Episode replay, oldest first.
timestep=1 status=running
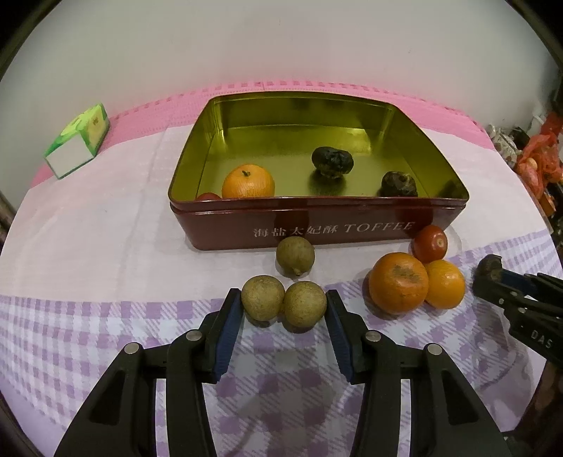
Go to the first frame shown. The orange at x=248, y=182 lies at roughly 15.0 centimetres from the camera.
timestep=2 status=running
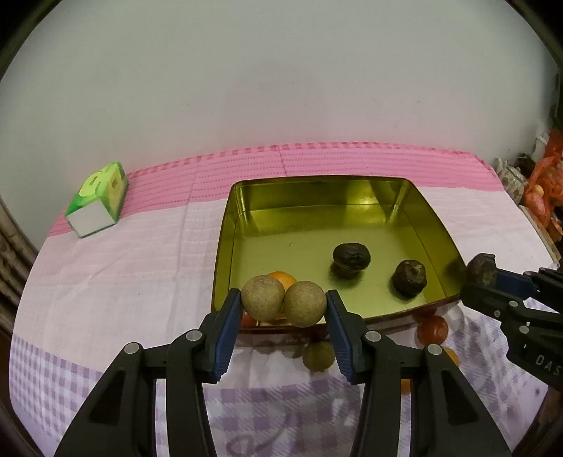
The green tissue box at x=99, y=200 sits 24.9 centimetres from the camera.
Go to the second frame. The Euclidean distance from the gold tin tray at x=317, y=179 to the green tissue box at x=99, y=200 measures 33.4 centimetres.
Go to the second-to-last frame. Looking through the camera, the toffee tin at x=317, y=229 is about 14.2 centimetres away.
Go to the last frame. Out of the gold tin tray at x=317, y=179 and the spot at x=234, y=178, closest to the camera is the gold tin tray at x=317, y=179.
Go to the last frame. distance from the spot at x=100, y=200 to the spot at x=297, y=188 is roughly 30.8 centimetres
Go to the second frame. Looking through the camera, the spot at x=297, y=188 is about 26.6 centimetres away.
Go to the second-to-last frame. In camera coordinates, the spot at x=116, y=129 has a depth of 28.4 centimetres.
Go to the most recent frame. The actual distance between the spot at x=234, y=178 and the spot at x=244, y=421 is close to 33.5 centimetres.
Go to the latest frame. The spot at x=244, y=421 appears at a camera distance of 12.6 centimetres.
